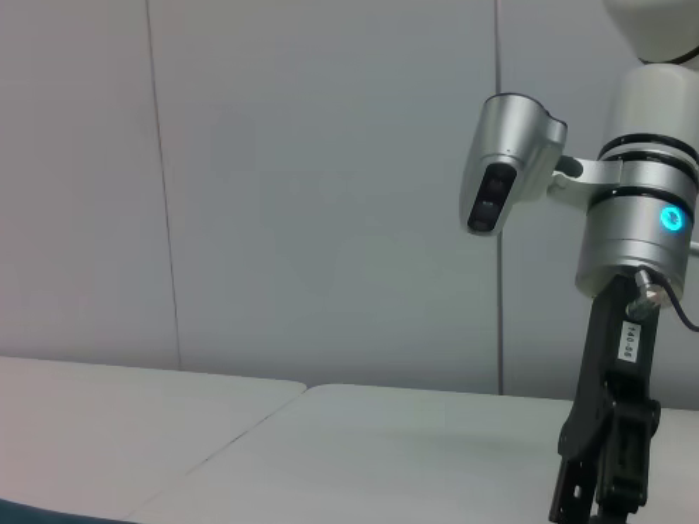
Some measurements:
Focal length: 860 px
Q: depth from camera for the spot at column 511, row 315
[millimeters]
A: Looks like 823 mm.
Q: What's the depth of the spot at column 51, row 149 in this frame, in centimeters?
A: 97.2 cm or so.
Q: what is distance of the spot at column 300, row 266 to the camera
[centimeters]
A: Close to 89.2 cm.
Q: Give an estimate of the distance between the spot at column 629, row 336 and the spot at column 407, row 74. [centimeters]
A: ~42.6 cm
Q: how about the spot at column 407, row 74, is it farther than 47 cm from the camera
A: Yes.
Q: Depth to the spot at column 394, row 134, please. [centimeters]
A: 82.9 cm.
